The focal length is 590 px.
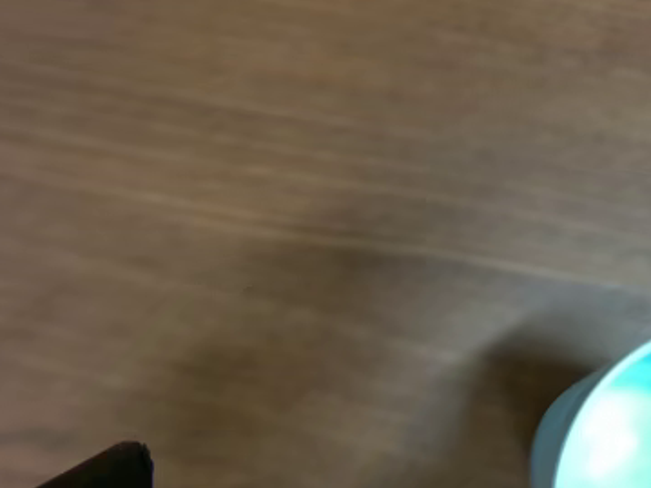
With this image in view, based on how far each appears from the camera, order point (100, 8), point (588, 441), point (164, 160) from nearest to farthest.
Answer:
point (588, 441) < point (164, 160) < point (100, 8)

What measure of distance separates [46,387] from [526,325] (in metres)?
0.165

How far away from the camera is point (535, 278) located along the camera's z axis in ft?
0.641

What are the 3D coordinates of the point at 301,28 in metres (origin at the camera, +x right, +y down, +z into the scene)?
(-0.008, -0.083, 0.234)

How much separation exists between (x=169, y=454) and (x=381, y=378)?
7.4cm

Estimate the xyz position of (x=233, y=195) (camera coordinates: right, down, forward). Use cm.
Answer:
(-3.2, -1.7, 22.2)

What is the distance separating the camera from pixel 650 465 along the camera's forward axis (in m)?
0.172

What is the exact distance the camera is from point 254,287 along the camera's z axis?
0.212 meters

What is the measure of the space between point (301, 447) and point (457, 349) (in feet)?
0.200

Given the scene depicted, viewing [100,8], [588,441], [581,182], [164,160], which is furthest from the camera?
[100,8]

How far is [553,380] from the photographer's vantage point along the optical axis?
7.33 inches

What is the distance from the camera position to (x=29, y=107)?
0.245 m

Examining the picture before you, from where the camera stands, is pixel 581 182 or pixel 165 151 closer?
pixel 581 182

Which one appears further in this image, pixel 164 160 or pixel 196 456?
pixel 164 160

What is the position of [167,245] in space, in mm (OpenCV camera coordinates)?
(-55, 1, 222)

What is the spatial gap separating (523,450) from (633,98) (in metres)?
0.134

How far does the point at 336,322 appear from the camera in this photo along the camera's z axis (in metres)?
0.204

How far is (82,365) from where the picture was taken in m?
0.217

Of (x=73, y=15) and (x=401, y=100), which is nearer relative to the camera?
(x=401, y=100)

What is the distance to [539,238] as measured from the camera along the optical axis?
19.8 centimetres

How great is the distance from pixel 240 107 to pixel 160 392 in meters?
0.106

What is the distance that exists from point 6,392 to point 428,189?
0.528ft

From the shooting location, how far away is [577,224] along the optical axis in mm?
197
